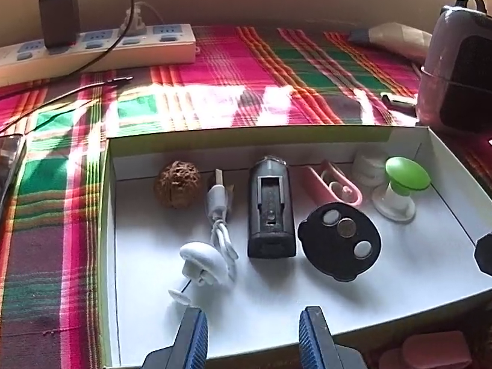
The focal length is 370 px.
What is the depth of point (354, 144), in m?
0.263
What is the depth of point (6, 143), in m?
0.237
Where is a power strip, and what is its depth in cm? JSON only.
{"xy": [163, 44], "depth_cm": 35.7}
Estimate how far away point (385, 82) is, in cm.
41.6
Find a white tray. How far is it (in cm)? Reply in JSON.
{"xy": [424, 277], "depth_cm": 21.1}
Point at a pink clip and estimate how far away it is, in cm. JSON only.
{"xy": [327, 185], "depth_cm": 24.6}
